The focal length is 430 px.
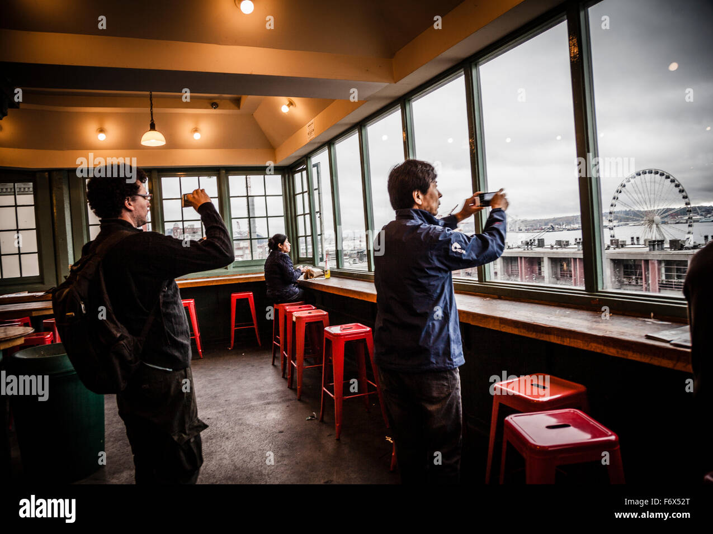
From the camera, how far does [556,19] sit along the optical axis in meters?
2.49

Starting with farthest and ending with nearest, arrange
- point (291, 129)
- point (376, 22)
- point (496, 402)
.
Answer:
1. point (291, 129)
2. point (376, 22)
3. point (496, 402)

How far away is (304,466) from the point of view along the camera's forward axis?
2.71 m

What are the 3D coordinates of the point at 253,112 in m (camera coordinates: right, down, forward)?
(-1.57, -2.36, 6.54)

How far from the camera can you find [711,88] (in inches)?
70.9

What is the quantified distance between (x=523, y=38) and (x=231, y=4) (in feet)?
6.92

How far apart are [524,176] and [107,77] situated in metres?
3.13

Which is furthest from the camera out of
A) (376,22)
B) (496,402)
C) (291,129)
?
(291,129)

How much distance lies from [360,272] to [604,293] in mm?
2970

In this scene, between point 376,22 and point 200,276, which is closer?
point 376,22

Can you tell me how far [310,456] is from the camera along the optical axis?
285 cm

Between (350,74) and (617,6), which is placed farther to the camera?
(350,74)

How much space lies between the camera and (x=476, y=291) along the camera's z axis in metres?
3.19

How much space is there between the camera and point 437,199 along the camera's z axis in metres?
1.90

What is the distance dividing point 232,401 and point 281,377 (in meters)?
0.77

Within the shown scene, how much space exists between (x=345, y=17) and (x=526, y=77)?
1.56 m

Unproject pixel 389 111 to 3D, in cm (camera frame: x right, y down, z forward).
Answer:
(32, -153, 423)

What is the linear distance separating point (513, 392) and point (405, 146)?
2.60 m

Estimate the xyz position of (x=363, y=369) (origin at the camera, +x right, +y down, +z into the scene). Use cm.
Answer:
(6, 84, 351)

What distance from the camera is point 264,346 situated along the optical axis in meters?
6.17

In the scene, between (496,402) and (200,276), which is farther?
(200,276)

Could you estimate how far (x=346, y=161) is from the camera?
525 cm

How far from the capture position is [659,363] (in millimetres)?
1569
